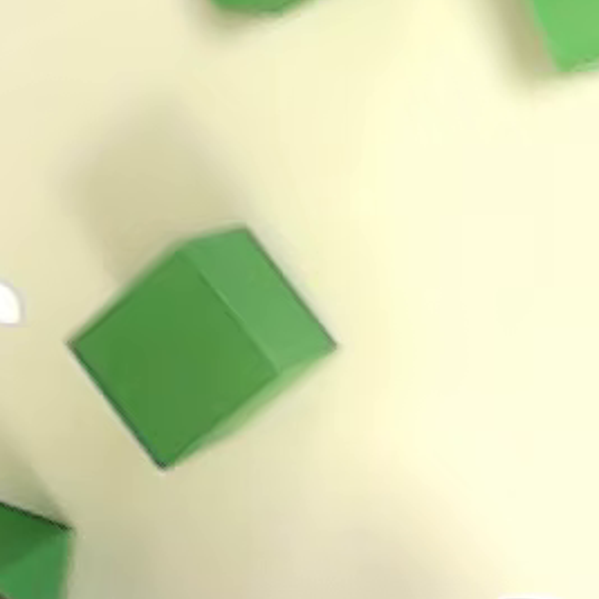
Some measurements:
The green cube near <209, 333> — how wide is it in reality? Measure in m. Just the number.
0.028
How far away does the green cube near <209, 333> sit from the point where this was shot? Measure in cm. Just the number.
14.9
